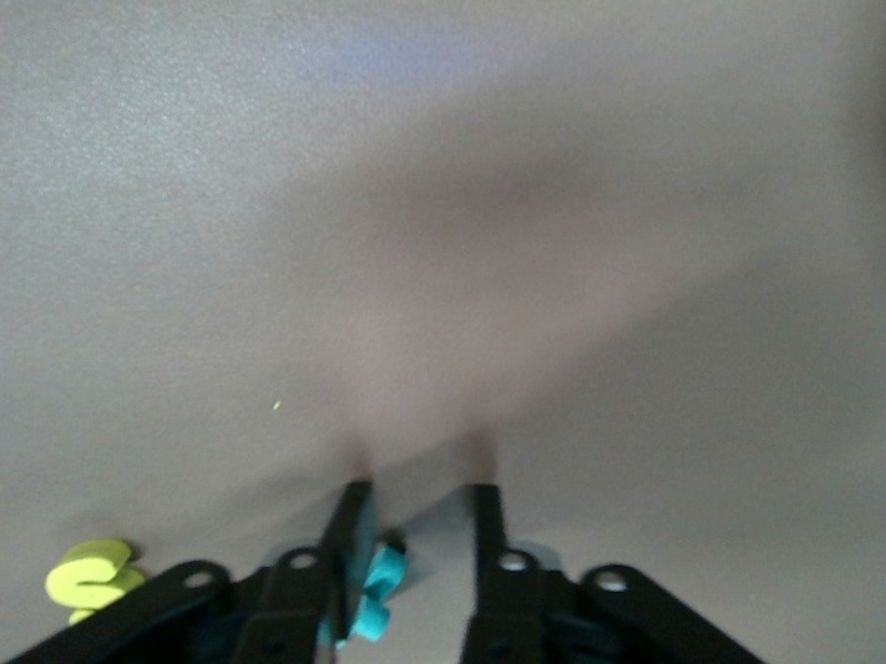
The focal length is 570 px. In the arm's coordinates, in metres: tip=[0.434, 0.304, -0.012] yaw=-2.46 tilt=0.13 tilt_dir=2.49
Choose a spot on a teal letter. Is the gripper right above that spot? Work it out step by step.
Teal letter: at (377, 592)
Spot straight below the gripper: (426, 520)
Offset right in the picture ≈ -0.014 m
Offset up in the picture ≈ -0.014 m
Picture right, in the arm's axes = (cos(yaw), sin(yaw)) = (cos(-2.46), sin(-2.46)) = (-0.777, -0.630)
Picture up, in the arm's axes = (-sin(yaw), cos(yaw)) = (0.630, -0.777)
Move = offset right × picture right + offset up × picture up = -0.014 × (-0.777, -0.630) + (-0.014) × (0.630, -0.777) = (0.002, 0.020) m
Goal = tip + move = (0.434, 0.304) + (0.002, 0.020) = (0.436, 0.324) m
Distance to move = √(0.002² + 0.020²) = 0.02010 m
Lined up (within 0.02 m)? 0.02010 ≥ 0.02, so no
